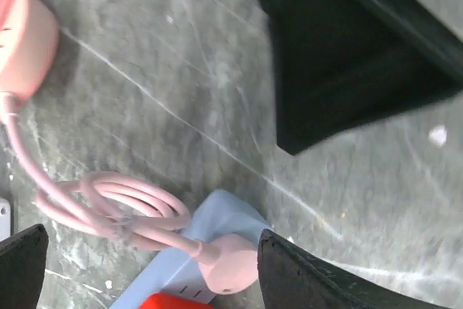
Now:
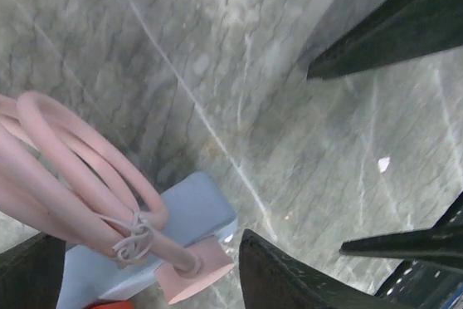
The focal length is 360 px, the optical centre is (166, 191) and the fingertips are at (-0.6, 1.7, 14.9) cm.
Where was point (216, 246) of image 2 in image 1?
[240, 242]
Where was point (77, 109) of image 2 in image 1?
[145, 173]
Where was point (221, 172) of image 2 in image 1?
[258, 189]
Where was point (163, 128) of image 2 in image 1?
[202, 169]
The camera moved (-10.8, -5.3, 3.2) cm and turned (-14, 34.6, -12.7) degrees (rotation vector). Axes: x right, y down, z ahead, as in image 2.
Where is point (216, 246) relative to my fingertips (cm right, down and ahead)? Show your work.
Same point in image 1: (240, 242)
Lens distortion: small
Corrected for the turn = (240, 242) rotated by (14, -34.6, 12.7) degrees = (10, 142)
Shift in x = 10 - 216 = -206 px
Pixels from centre = 10 - 166 = -156 px
Depth = (focal length × move right - pixels from centre × move ahead) / shift = (360 × (-10.8) - (-156) × 3.2) / (-206) = (-3888 - (-499.2)) / (-206) = -3388.8 / (-206) = 16.5 cm
Right of the camera = (x - centre x) × depth / focal length = (216 - 166) × 16.5 / 360 = 2.3 cm
Down from the camera = (y - centre y) × depth / focal length = (246 - 191) × 16.5 / 360 = 2.5 cm
From the fingertips = (right, down, depth) - fingertips = (2.3, 2.5, 16.5) - (-0.6, 1.7, 14.9) = (2.9, 0.8, 1.6) cm
Between the fingers? maybe
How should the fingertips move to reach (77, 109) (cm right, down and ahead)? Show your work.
Same point in image 1: (145, 173)
Lens distortion: small
Corrected for the turn = (145, 173) rotated by (14, -34.6, 12.7) degrees = (-103, 26)
Shift in x = -103 - 77 = -180 px
Pixels from centre = -103 - 166 = -269 px
Depth = (focal length × move right - pixels from centre × move ahead) / shift = (360 × (-10.8) - (-269) × 3.2) / (-180) = (-3888 - (-860.8)) / (-180) = -3027.2 / (-180) = 16.8 cm
Right of the camera = (x - centre x) × depth / focal length = (77 - 166) × 16.8 / 360 = -4.2 cm
Down from the camera = (y - centre y) × depth / focal length = (109 - 191) × 16.8 / 360 = -3.8 cm
From the fingertips = (right, down, depth) - fingertips = (-4.2, -3.8, 16.8) - (-0.6, 1.7, 14.9) = (-3.6, -5.5, 1.9) cm
Between the fingers? no
